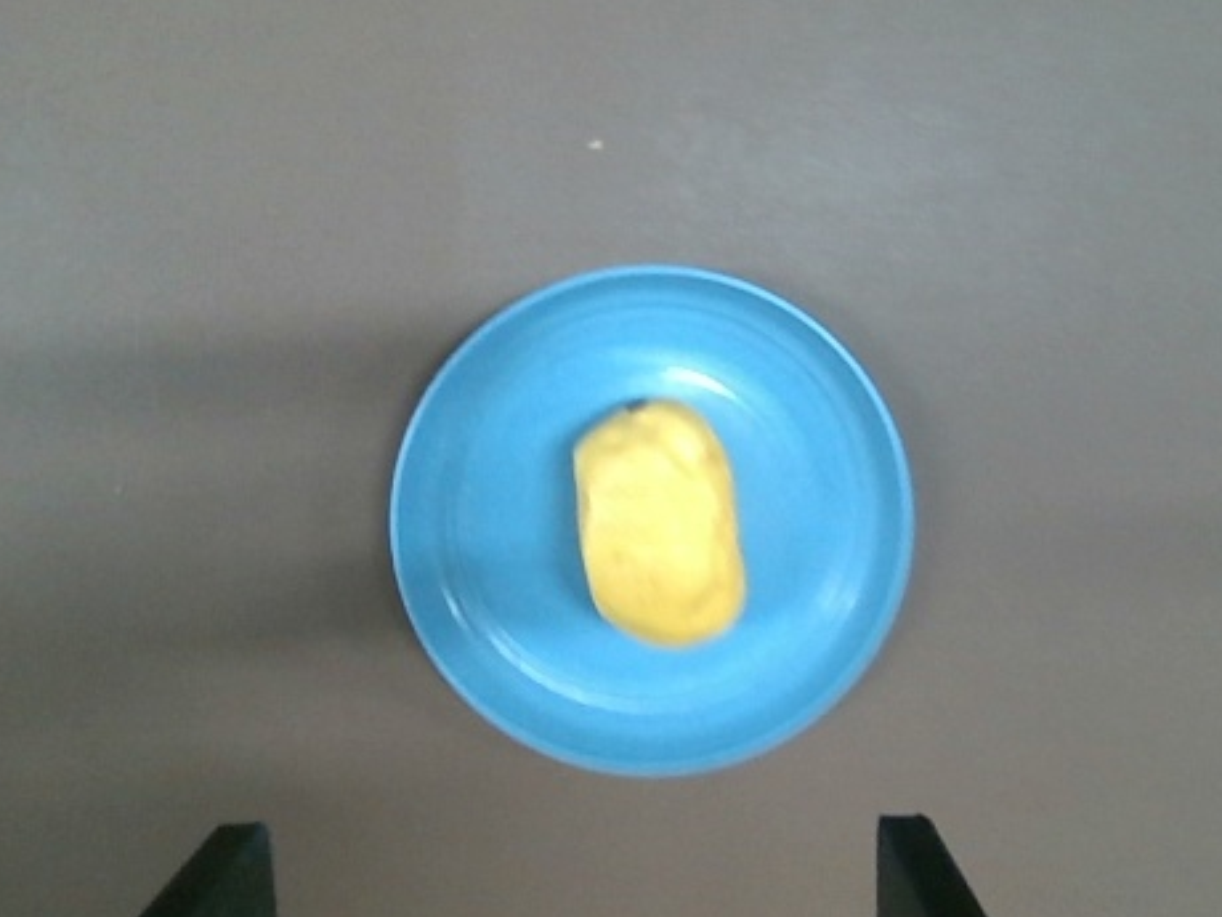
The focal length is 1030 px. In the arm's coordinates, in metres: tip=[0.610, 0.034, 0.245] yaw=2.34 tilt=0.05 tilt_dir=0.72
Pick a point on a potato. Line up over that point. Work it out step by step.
Potato: pixel (662, 524)
Going straight down, the gripper lands at: (608, 535)
Gap right in the image ≈ 0.019 m
Gap up in the image ≈ 0.004 m
Image right, in the arm's axes = (cos(yaw), sin(yaw)) = (cos(2.34), sin(2.34)) = (-0.696, 0.718)
Image up, in the arm's axes = (-sin(yaw), cos(yaw)) = (-0.718, -0.696)
Move = gap right × image right + gap up × image up = 0.019 × (-0.696, 0.718) + 0.004 × (-0.718, -0.696) = (-0.016, 0.011) m
New position = tip + move = (0.610, 0.034) + (-0.016, 0.011) = (0.594, 0.045) m
Length of the move = √((-0.016)² + 0.011²) = 0.019 m
Lined up before the move (within 0.02 m)? 0.019 < 0.02, so yes
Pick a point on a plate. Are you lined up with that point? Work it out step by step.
Plate: pixel (484, 487)
Going straight down, the gripper lands at: (608, 535)
Gap right in the image ≈ -0.050 m
Gap up in the image ≈ 0.011 m
Image right, in the arm's axes = (cos(yaw), sin(yaw)) = (cos(2.34), sin(2.34)) = (-0.696, 0.718)
Image up, in the arm's axes = (-sin(yaw), cos(yaw)) = (-0.718, -0.696)
Move = gap right × image right + gap up × image up = -0.050 × (-0.696, 0.718) + 0.011 × (-0.718, -0.696) = (0.027, -0.044) m
New position = tip + move = (0.610, 0.034) + (0.027, -0.044) = (0.637, -0.010) m
Length of the move = √(0.027² + (-0.044)²) = 0.052 m
Lined up (within 0.02 m)? 0.052 ≥ 0.02, so no
